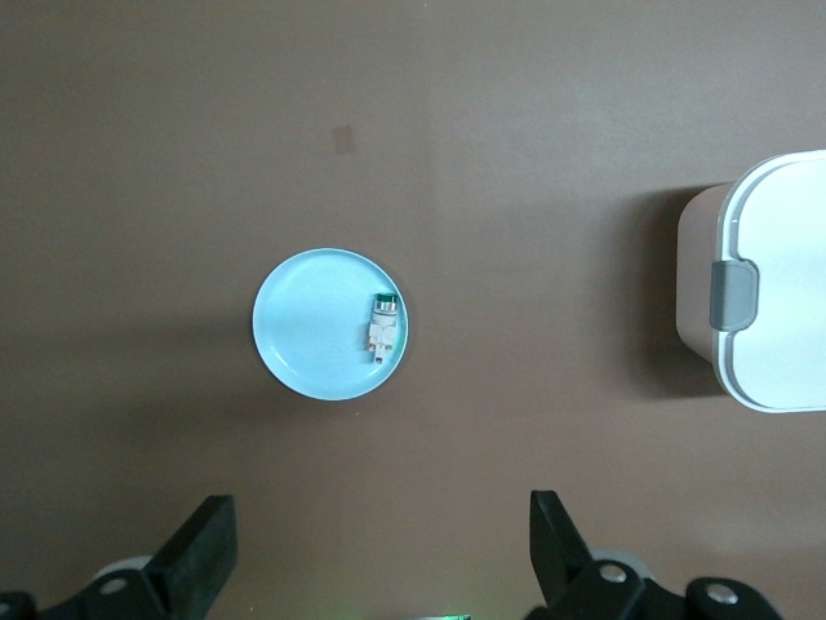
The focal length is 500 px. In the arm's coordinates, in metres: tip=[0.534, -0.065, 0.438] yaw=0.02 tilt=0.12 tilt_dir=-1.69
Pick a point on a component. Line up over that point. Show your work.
Component: pixel (383, 327)
Spot straight below the gripper: (414, 290)
Offset right in the image ≈ -0.035 m
Offset up in the image ≈ -0.037 m
Image right, in the arm's axes = (cos(yaw), sin(yaw)) = (cos(0.02), sin(0.02)) = (1.000, 0.020)
Image up, in the arm's axes = (-sin(yaw), cos(yaw)) = (-0.020, 1.000)
Move = offset right * image right + offset up * image up = -0.035 * (1.000, 0.020) + (-0.037) * (-0.020, 1.000) = (-0.034, -0.038) m
Target = tip + move = (0.534, -0.065) + (-0.034, -0.038) = (0.500, -0.103) m
Length of the move = sqrt((-0.034)^2 + (-0.038)^2) = 0.051 m
Lined up before moving (within 0.02 m)? 0.051 >= 0.02, so no
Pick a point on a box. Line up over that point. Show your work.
Box: pixel (776, 297)
Spot straight below the gripper: (414, 290)
Offset right in the image ≈ 0.327 m
Offset up in the image ≈ 0.012 m
Image right, in the arm's axes = (cos(yaw), sin(yaw)) = (cos(0.02), sin(0.02)) = (1.000, 0.020)
Image up, in the arm's axes = (-sin(yaw), cos(yaw)) = (-0.020, 1.000)
Move = offset right * image right + offset up * image up = 0.327 * (1.000, 0.020) + 0.012 * (-0.020, 1.000) = (0.327, 0.019) m
Target = tip + move = (0.534, -0.065) + (0.327, 0.019) = (0.861, -0.046) m
Length of the move = sqrt(0.327^2 + 0.019^2) = 0.328 m
Lined up before moving (within 0.02 m)? 0.328 >= 0.02, so no
